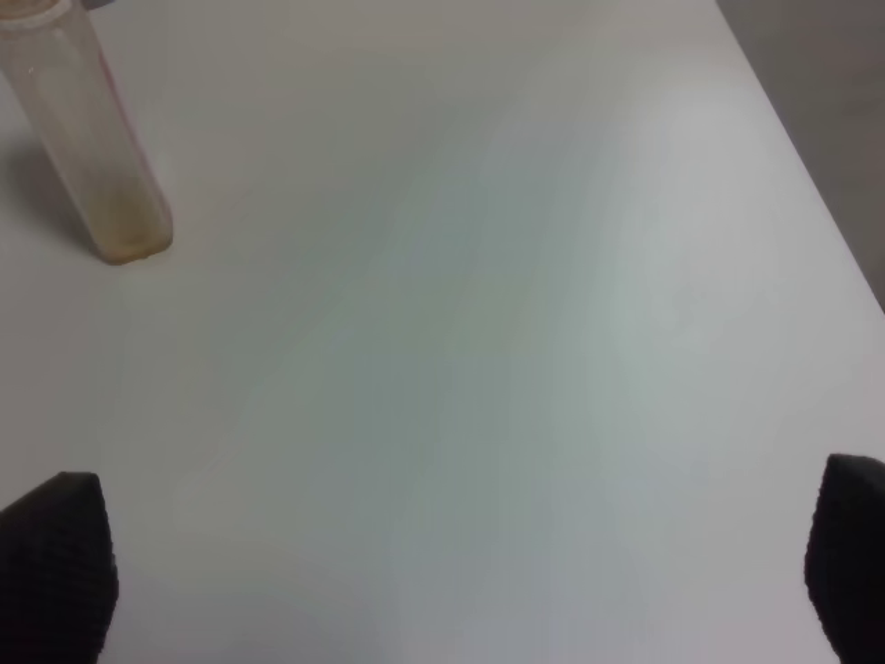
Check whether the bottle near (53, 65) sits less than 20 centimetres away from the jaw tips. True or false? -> False
